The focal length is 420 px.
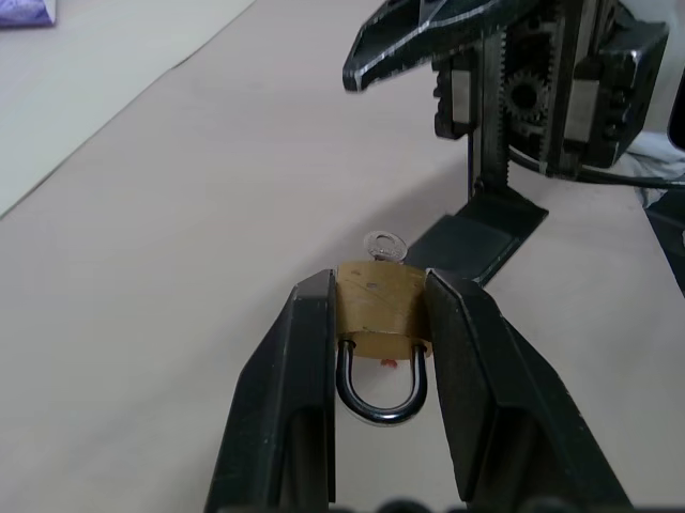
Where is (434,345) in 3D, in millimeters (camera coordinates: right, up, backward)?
(20, -19, -91)

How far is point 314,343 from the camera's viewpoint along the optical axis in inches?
2.73

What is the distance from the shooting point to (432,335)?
92 millimetres

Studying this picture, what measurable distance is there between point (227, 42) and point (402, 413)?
0.41 metres

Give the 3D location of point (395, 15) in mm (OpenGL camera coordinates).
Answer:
(13, 60, -105)

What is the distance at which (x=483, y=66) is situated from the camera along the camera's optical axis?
5.33 inches

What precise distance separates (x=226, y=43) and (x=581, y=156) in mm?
364

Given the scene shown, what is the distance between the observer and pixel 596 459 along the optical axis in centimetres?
5.7

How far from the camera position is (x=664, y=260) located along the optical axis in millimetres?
248

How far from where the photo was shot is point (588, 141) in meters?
0.13

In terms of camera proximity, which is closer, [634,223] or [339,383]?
[339,383]

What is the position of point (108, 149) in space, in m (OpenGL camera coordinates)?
(-0.153, 0.071, -0.275)

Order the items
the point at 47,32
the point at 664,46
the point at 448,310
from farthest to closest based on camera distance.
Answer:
the point at 47,32 → the point at 664,46 → the point at 448,310

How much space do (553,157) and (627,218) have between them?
0.18m

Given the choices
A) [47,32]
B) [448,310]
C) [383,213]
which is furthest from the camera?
[47,32]

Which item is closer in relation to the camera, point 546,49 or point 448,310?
point 448,310

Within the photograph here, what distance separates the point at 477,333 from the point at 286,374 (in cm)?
3.2

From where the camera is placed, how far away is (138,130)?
292 mm

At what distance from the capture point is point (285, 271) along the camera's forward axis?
0.21m

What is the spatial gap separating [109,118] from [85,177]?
0.07 m

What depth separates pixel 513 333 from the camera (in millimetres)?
71

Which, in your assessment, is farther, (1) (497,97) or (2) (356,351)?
(1) (497,97)
